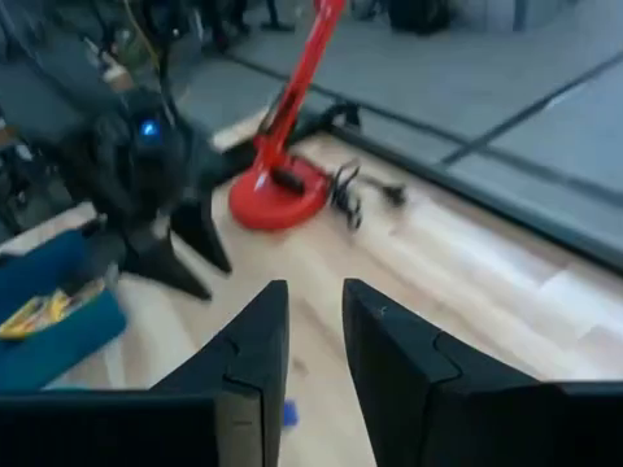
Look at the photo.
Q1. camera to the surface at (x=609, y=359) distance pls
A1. Somewhere near 35 cm.

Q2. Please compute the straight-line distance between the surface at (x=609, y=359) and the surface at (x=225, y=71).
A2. roughly 418 cm

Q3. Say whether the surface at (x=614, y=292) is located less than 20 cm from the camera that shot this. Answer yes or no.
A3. no

